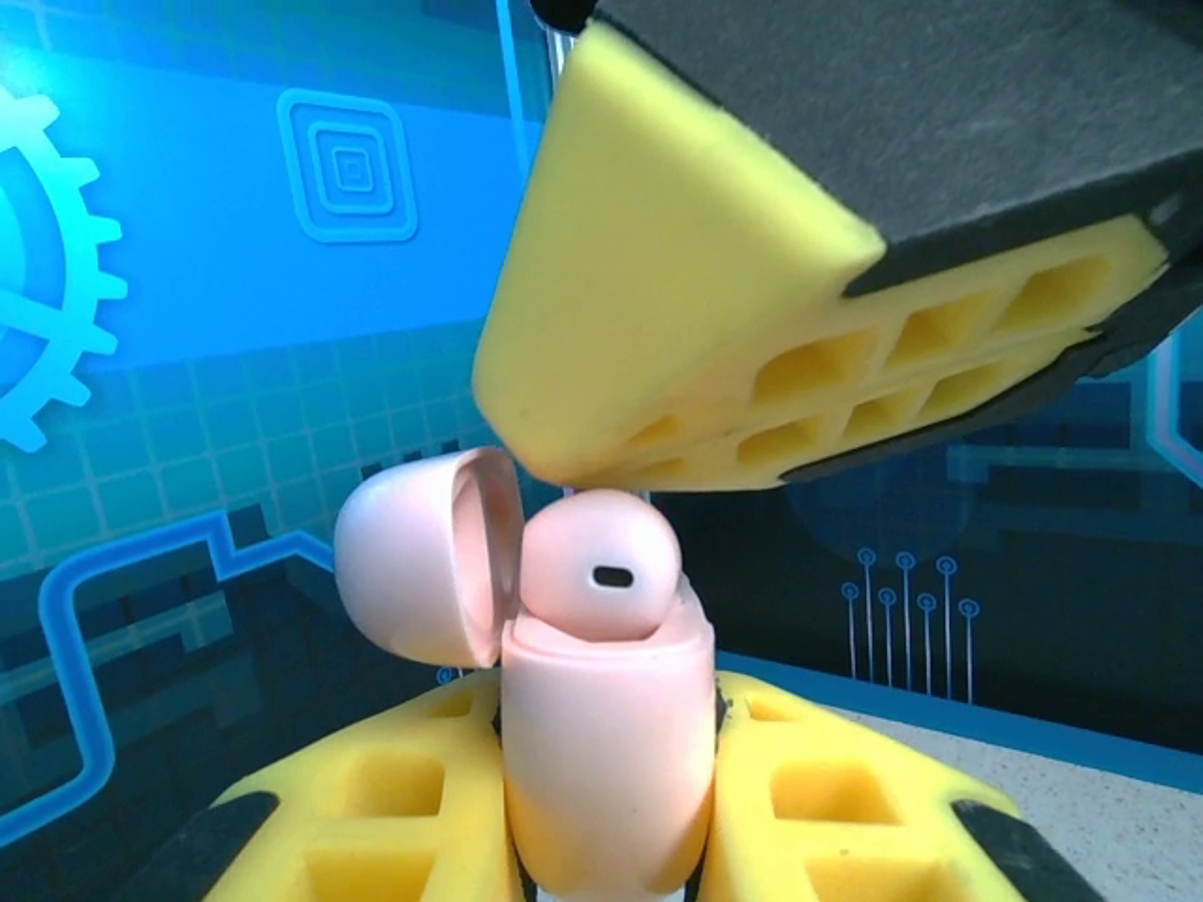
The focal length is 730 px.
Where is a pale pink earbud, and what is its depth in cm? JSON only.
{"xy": [598, 568], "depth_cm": 6.9}
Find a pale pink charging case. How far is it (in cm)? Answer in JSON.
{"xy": [606, 752], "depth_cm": 6.7}
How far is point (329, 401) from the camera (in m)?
0.58
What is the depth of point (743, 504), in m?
0.79
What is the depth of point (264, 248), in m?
0.54
